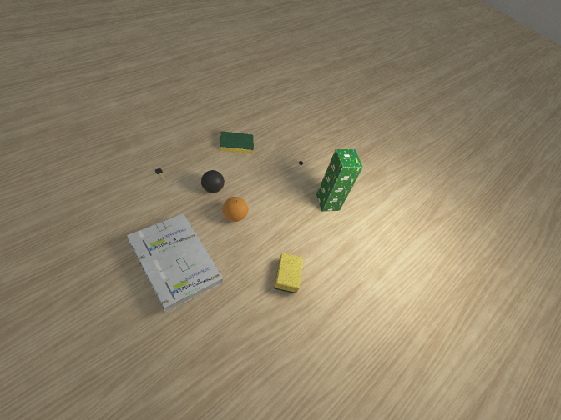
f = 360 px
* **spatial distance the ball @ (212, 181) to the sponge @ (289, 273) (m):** 0.341
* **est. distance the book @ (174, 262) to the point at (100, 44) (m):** 1.011
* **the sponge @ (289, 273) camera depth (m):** 0.919
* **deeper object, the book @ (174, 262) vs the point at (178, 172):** point at (178, 172)
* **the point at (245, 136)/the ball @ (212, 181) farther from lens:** point at (245, 136)
